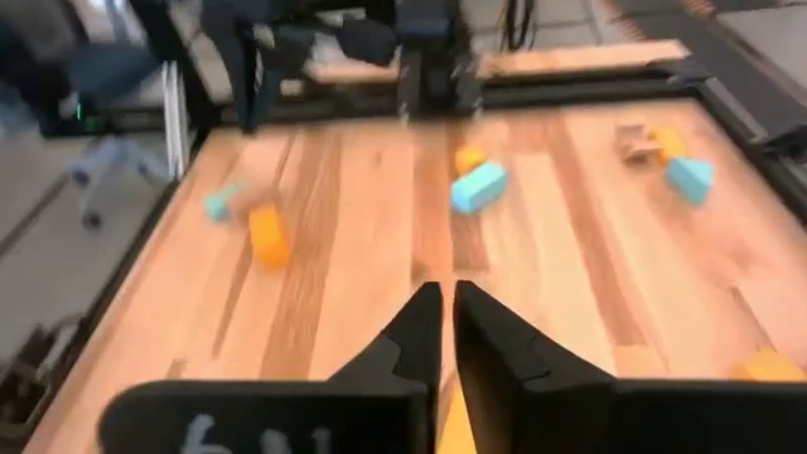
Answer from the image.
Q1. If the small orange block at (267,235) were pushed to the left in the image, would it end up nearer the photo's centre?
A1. No.

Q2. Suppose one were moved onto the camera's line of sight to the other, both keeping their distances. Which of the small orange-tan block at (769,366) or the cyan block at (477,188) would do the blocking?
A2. The small orange-tan block.

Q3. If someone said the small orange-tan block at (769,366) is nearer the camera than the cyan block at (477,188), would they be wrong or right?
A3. Right.

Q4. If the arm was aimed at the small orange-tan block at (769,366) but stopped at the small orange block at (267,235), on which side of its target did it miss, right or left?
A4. Left.

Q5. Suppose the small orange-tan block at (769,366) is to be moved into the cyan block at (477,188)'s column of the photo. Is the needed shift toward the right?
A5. No.

